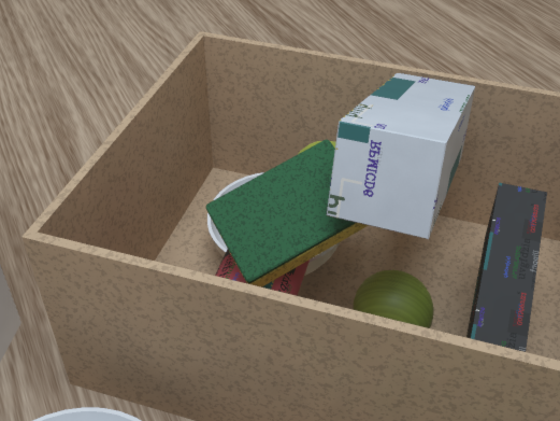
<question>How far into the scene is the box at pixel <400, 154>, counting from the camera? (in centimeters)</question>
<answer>43.2 cm, roughly.</answer>
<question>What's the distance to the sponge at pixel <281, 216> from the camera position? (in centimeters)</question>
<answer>Close to 49.5 cm.</answer>
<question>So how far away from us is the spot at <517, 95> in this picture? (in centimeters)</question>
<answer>60.1 cm.</answer>
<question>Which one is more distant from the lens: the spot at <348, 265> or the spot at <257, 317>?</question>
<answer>The spot at <348, 265>, it's more distant.</answer>
